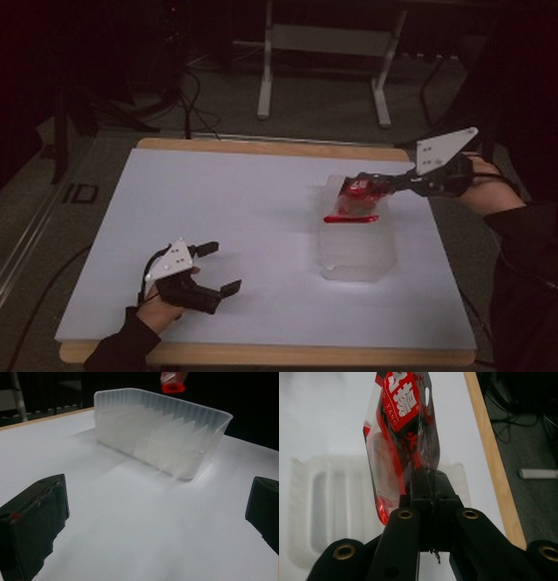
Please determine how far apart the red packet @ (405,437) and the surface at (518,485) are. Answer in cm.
roughly 146.8 cm
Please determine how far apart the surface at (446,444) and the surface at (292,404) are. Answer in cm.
roughly 30.6 cm
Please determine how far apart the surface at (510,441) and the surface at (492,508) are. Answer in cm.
roughly 125.9 cm
